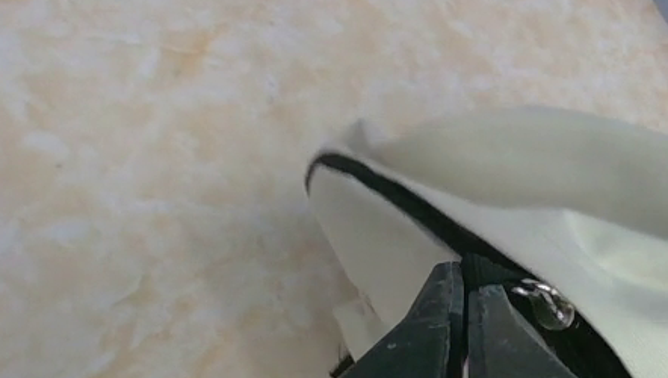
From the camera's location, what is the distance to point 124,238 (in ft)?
1.42

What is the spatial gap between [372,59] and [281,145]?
0.12 m

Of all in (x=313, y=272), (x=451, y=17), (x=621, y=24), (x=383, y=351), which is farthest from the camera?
(x=621, y=24)

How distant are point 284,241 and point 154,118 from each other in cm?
11.9

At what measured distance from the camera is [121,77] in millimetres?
473

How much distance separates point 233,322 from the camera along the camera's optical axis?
0.43m

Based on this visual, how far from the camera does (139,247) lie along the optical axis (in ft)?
1.42

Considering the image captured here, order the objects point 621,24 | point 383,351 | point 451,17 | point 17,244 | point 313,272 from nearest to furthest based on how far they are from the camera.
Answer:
point 383,351 → point 17,244 → point 313,272 → point 451,17 → point 621,24

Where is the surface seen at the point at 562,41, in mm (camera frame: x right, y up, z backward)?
(234, 152, -640)

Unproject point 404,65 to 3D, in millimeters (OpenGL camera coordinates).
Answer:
(61, 105, -558)

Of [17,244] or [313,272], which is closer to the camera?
[17,244]

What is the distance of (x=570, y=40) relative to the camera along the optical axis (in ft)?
2.12

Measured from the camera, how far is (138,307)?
0.42m

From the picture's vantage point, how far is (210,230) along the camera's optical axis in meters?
0.45

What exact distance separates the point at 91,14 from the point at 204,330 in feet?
0.75

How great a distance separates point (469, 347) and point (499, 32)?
22.07 inches

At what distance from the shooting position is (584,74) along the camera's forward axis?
631mm

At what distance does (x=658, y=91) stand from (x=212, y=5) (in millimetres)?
465

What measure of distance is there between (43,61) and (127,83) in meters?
0.05

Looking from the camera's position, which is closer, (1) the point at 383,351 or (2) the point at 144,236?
(1) the point at 383,351

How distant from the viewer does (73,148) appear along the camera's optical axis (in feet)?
1.46

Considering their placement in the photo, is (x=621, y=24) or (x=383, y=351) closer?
(x=383, y=351)

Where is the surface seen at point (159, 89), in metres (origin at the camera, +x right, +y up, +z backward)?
(-0.115, 0.067, -0.478)
